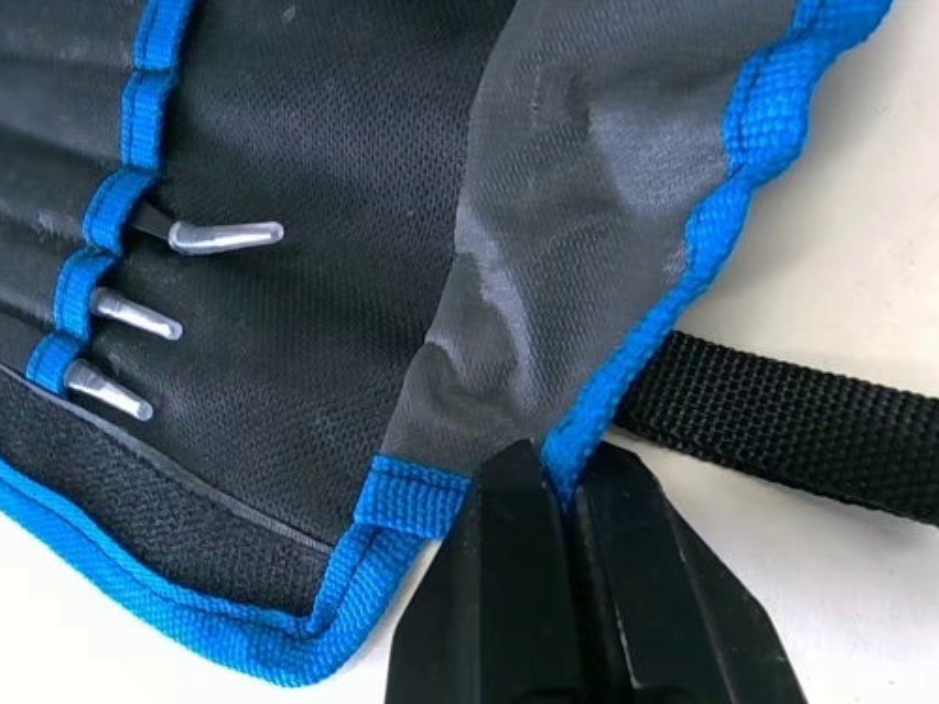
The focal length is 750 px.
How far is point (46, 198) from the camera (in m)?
0.160
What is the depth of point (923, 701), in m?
0.089
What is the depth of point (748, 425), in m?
0.096
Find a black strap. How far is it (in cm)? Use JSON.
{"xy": [817, 430], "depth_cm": 9.3}
